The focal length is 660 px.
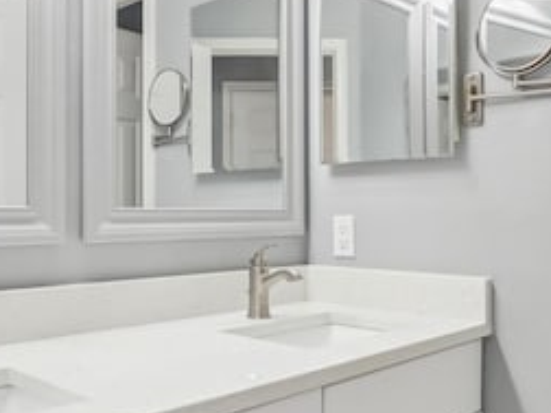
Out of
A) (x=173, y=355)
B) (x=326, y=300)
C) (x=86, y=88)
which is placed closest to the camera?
(x=173, y=355)

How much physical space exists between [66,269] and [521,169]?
1.02m

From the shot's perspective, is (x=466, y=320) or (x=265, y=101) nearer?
(x=466, y=320)

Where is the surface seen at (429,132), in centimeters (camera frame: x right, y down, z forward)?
(38, -18, 161)

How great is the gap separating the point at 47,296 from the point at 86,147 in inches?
12.7

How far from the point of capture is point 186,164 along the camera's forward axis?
165 cm

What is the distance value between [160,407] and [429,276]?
0.94 meters

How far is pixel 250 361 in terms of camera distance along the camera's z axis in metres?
1.11

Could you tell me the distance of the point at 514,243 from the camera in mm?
1498

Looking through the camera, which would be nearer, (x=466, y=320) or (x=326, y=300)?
(x=466, y=320)

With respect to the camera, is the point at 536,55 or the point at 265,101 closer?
the point at 536,55

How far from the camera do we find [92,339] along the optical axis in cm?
132

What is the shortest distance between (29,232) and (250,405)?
63cm

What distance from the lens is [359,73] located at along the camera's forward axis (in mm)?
1788

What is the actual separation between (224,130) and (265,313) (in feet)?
1.61

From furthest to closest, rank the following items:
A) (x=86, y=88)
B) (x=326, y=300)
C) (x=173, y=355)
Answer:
1. (x=326, y=300)
2. (x=86, y=88)
3. (x=173, y=355)

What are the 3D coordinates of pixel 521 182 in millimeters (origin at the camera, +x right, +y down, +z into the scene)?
(555, -53, 1487)

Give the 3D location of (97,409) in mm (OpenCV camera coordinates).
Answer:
(-226, 259, 840)

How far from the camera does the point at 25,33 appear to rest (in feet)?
4.40

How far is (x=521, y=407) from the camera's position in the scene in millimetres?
1485

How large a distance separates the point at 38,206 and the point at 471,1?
109cm

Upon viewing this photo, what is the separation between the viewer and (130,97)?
152 centimetres

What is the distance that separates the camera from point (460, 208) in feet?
5.21
